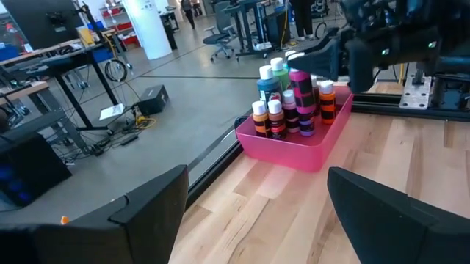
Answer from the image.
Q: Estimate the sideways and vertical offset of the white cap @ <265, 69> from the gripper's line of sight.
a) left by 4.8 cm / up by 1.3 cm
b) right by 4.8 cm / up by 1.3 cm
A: b) right by 4.8 cm / up by 1.3 cm
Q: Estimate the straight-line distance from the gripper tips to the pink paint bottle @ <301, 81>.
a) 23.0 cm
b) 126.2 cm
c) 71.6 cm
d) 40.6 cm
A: d) 40.6 cm
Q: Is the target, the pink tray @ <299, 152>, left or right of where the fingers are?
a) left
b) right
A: b) right
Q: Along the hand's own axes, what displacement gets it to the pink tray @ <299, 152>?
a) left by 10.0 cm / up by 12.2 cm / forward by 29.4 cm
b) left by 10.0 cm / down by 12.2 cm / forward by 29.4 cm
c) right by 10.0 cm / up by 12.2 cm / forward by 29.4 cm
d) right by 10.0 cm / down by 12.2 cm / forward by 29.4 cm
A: d) right by 10.0 cm / down by 12.2 cm / forward by 29.4 cm
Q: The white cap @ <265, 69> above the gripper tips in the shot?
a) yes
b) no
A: a) yes
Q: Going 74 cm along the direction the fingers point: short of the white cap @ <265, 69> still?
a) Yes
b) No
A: b) No
